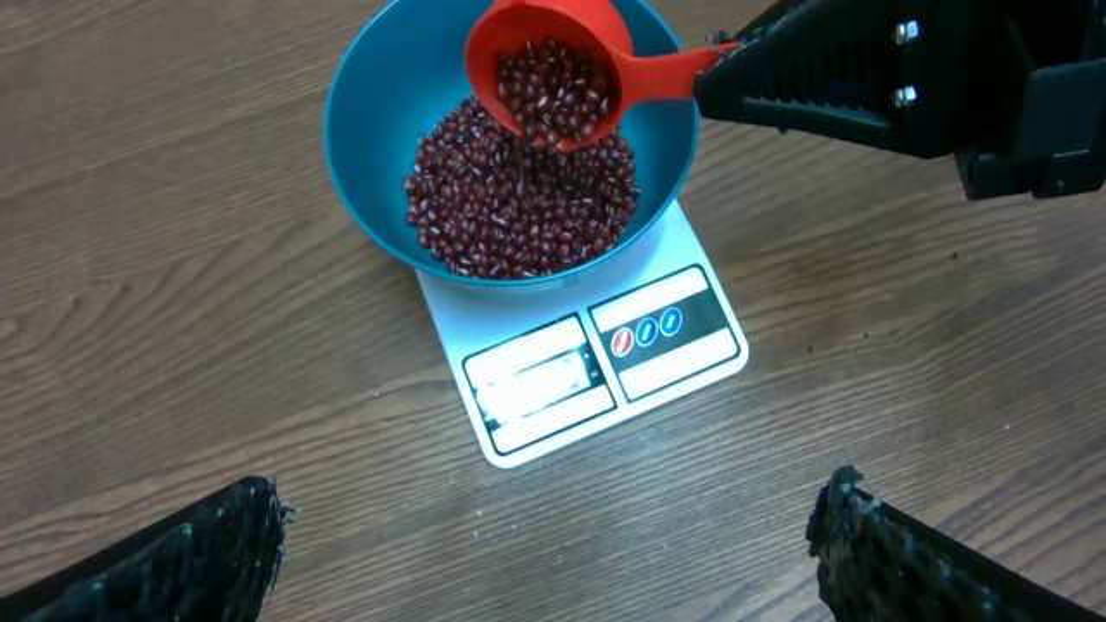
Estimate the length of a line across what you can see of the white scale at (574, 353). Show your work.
True span ~ 15.1 cm
Opposite edges: (455, 374), (716, 278)
Span in pixels = sqrt((716 - 455)**2 + (374 - 278)**2) = 278 px
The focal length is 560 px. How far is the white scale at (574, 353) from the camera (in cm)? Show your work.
Distance = focal length * true span / span in pixels = 560 * 15.1 / 278 = 30.4 cm
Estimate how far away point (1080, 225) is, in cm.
33.1
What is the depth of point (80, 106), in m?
0.38
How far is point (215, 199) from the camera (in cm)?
35.8
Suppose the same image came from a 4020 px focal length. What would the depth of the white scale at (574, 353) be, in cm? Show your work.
Distance = focal length * true span / span in pixels = 4020 * 15.1 / 278 = 218.4 cm
